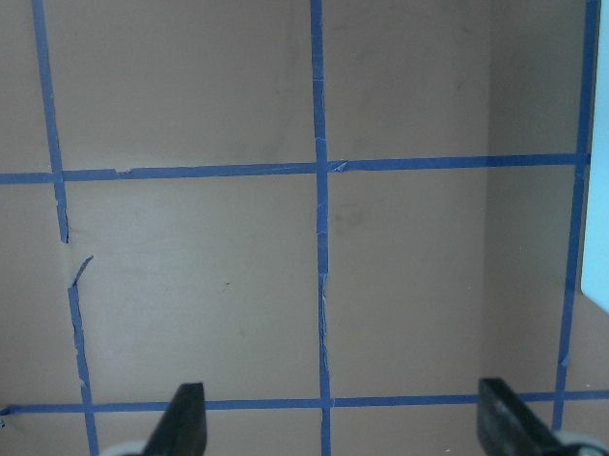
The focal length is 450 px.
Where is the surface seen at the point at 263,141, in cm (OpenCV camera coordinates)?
(-3.7, -8.0, 40.8)

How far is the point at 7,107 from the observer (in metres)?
0.41

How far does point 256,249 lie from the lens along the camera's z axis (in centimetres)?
42.9

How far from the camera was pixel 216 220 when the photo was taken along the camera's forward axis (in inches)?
16.69

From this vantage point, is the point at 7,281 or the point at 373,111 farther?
the point at 7,281

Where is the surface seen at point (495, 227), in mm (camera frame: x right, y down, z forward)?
(181, -1, 420)

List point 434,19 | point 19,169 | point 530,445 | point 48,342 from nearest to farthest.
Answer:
point 530,445 → point 434,19 → point 19,169 → point 48,342

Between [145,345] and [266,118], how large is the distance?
0.26m

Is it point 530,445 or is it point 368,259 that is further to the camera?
point 368,259

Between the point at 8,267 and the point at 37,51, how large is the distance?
207mm

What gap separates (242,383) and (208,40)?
0.33m

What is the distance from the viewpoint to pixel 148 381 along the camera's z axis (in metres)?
0.46

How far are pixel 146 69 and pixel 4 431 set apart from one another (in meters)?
0.41

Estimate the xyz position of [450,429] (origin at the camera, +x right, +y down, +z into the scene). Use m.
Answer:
(0.152, 0.210, 0.464)

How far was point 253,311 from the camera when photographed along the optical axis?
442 mm

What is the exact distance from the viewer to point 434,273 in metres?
0.43

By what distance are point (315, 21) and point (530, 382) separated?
40.8cm

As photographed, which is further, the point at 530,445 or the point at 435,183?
the point at 435,183

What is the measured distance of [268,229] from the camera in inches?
16.73

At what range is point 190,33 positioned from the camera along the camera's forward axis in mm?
390

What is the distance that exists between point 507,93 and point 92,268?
421mm

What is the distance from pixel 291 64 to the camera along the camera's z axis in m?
0.39

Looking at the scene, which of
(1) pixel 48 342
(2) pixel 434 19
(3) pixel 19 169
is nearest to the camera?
(2) pixel 434 19
